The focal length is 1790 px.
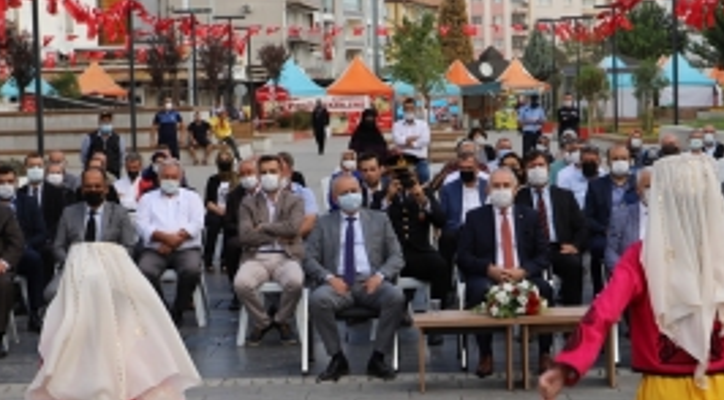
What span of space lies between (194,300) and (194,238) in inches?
44.0

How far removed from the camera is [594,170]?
56.3 ft

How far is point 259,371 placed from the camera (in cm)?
1361

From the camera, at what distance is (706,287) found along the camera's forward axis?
233 inches

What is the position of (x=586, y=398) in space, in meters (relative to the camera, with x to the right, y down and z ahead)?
(1.51, 1.34, 11.95)

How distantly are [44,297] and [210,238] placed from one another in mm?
3633

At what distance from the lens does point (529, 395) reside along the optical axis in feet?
40.0

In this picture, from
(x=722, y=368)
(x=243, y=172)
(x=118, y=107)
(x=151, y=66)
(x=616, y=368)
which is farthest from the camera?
(x=151, y=66)

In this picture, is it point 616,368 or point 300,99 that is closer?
point 616,368

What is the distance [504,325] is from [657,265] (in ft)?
20.6

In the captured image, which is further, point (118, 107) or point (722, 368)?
point (118, 107)

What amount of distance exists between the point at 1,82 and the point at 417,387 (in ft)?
167

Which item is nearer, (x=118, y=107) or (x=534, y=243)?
(x=534, y=243)

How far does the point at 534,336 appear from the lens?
1351 centimetres

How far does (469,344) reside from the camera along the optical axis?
13833mm

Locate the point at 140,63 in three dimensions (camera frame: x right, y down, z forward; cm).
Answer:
(-982, -602, 7995)

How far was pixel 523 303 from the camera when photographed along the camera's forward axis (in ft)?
40.2

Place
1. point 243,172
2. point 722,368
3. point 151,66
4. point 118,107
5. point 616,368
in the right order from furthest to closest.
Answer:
point 151,66 → point 118,107 → point 243,172 → point 616,368 → point 722,368

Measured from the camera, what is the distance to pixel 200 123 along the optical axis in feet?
110

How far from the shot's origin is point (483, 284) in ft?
44.6

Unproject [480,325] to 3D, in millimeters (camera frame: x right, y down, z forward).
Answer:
(822, 869, 12350)

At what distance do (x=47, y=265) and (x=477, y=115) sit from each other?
48.9 metres

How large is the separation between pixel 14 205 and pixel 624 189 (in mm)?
5625
